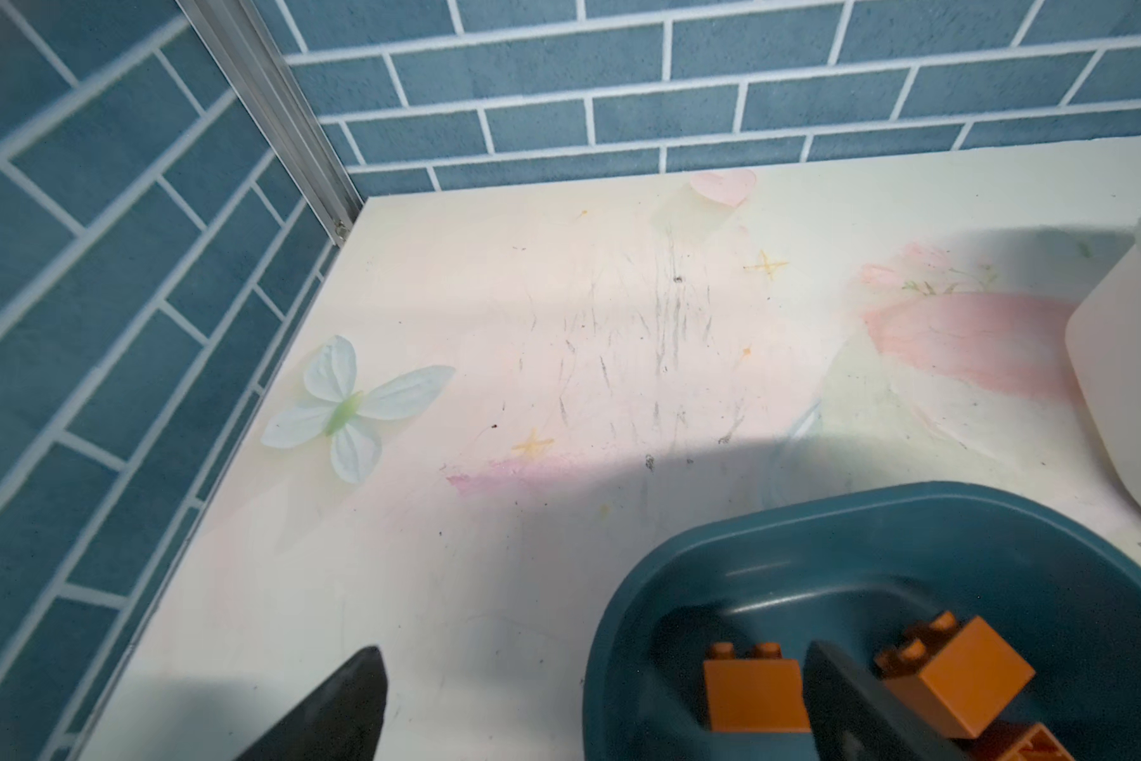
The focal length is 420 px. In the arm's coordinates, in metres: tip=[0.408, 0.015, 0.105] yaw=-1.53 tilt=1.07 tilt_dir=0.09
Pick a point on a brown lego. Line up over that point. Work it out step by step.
Brown lego: pixel (957, 675)
Spot straight below the gripper: (598, 677)
Gap right in the image ≈ 0.116 m
Gap up in the image ≈ 0.001 m
Image right, in the arm's axes = (cos(yaw), sin(yaw)) = (cos(-1.53), sin(-1.53)) = (0.041, -0.999)
Image up, in the arm's axes = (-sin(yaw), cos(yaw)) = (0.999, 0.041)
Move = gap right × image right + gap up × image up = 0.116 × (0.041, -0.999) + 0.001 × (0.999, 0.041) = (0.006, -0.116) m
Target = tip + move = (0.408, 0.015) + (0.006, -0.116) = (0.414, -0.101) m
Length of the move = √(0.006² + (-0.116)²) = 0.116 m
Lined up to begin with (within 0.02 m)? 0.116 ≥ 0.02, so no
